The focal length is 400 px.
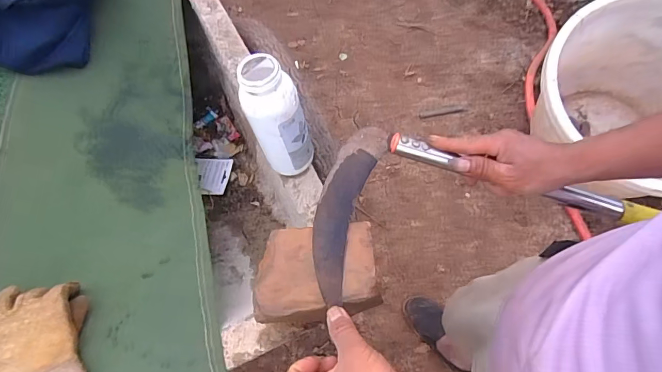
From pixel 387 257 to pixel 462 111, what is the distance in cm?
61.5

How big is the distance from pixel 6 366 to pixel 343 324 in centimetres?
36.6

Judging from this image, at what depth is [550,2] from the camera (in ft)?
6.192

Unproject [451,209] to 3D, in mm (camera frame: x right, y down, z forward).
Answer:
(399, 77, 1337)

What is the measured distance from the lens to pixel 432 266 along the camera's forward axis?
126.5 centimetres

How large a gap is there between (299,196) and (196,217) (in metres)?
0.251

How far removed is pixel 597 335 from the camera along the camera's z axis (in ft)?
0.897

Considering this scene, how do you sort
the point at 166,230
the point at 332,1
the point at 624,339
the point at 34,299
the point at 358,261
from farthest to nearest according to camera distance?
1. the point at 332,1
2. the point at 166,230
3. the point at 34,299
4. the point at 358,261
5. the point at 624,339

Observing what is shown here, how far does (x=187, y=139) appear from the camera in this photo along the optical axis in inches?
33.72

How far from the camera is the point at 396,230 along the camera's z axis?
131.5cm

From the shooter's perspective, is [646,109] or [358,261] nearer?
[358,261]

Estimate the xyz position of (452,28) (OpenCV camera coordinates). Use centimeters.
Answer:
(49.2, -64.0, 164.5)

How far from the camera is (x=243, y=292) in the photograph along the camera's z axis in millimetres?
631

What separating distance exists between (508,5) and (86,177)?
1.820m

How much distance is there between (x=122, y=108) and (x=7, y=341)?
1.708ft

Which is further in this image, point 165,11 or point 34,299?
point 165,11

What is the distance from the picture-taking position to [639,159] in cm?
39.3

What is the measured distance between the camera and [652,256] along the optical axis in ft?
0.880

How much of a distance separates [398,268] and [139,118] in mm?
839

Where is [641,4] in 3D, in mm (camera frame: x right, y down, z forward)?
(794, -465, 1044)

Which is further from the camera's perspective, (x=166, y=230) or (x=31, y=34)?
(x=31, y=34)

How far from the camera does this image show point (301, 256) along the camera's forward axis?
1.408 feet

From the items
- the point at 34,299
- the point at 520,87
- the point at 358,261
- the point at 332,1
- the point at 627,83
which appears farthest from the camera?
the point at 332,1
